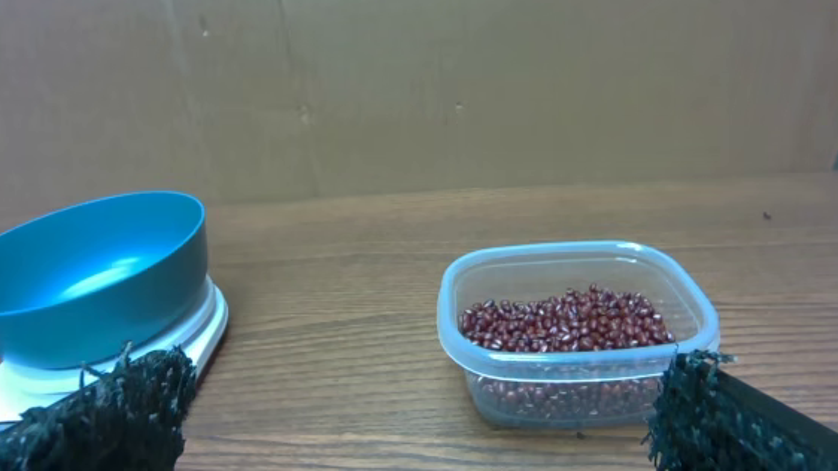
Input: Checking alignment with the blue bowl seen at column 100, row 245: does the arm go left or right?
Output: left
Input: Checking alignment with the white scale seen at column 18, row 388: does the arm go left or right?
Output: left
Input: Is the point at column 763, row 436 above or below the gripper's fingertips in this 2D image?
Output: below
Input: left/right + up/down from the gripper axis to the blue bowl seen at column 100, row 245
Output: 0.288 m left, then 0.137 m down
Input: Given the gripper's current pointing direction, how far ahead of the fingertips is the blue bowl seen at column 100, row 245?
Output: 0.289 m
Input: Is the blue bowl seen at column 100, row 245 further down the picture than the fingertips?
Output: no
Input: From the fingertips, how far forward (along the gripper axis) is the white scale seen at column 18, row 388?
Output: 0.170 m
